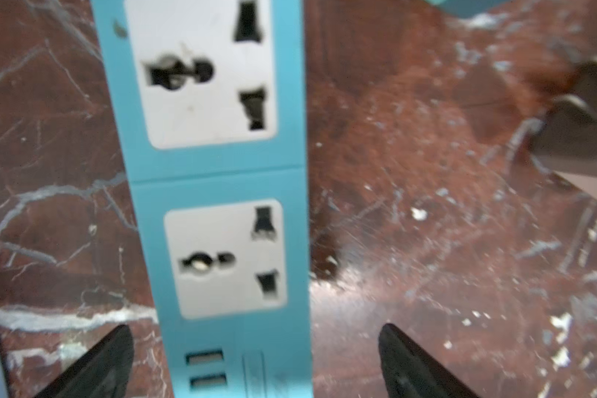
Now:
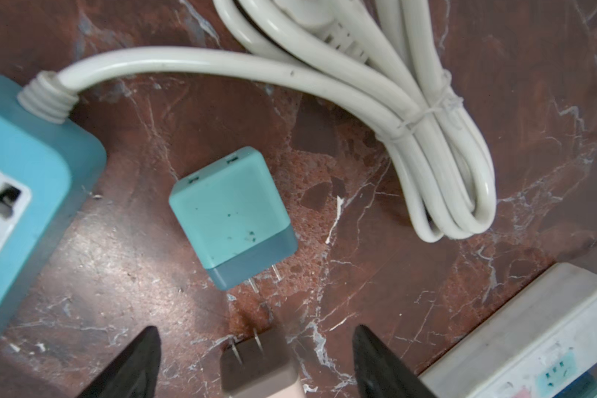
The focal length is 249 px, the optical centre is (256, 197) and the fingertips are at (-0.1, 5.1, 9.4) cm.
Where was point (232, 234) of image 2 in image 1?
out of view
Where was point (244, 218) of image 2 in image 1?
out of view
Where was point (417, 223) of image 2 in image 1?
out of view
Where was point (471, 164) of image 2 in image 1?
out of view
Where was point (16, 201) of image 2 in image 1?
[257, 16]
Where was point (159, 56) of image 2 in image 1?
out of view
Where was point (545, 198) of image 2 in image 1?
out of view
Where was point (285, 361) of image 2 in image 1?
out of view
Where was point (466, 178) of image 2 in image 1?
out of view
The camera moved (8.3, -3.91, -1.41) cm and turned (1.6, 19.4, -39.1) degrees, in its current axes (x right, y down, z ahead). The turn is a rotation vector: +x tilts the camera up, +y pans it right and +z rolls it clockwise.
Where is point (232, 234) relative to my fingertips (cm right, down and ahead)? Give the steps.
In image 1: out of view, so can't triangulate
Depth ≈ 10.0 cm
Right of the camera = (x − centre x) × depth ÷ focal length = (232 − 256) × 10.0 ÷ 249 = -1.0 cm
Down from the camera = (y − centre y) × depth ÷ focal length = (234 − 197) × 10.0 ÷ 249 = 1.5 cm
Offset = (right, down, depth) − fingertips = (-1.0, 1.5, 10.0) − (-0.1, 5.1, 9.4) = (-0.9, -3.6, 0.6) cm
Is that point where the fingertips would close? no
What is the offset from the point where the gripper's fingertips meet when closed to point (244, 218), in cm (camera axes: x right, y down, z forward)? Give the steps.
In image 1: out of view, so can't triangulate
Depth ≈ 9.9 cm
Right of the camera = (x − centre x) × depth ÷ focal length = (244 − 256) × 9.9 ÷ 249 = -0.5 cm
Down from the camera = (y − centre y) × depth ÷ focal length = (218 − 197) × 9.9 ÷ 249 = 0.8 cm
Offset = (right, down, depth) − fingertips = (-0.5, 0.8, 9.9) − (-0.1, 5.1, 9.4) = (-0.4, -4.3, 0.5) cm
Is that point where the fingertips would close? no
